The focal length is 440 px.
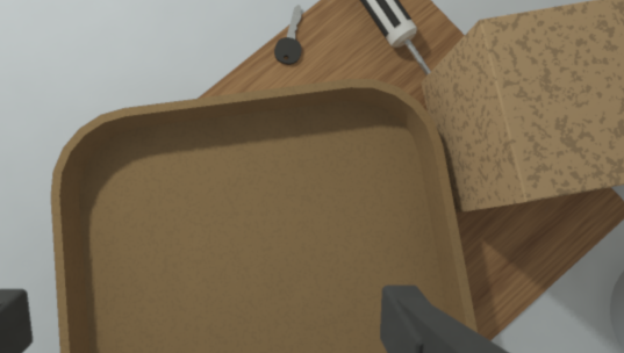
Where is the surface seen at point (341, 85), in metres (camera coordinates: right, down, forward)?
(0.018, -0.061, 0.298)

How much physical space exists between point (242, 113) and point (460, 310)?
19.8cm

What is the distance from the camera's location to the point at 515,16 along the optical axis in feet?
0.81

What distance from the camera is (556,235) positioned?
32.9cm

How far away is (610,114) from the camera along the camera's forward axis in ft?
0.79

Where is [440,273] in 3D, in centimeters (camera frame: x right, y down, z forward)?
(8.8, 6.7, 31.3)

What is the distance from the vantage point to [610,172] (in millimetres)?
237

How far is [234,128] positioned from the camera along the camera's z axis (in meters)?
0.32

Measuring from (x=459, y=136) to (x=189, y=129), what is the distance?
0.18 m

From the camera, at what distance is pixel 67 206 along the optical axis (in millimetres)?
280

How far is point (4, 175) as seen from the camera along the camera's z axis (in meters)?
0.30

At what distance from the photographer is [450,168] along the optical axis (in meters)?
0.31
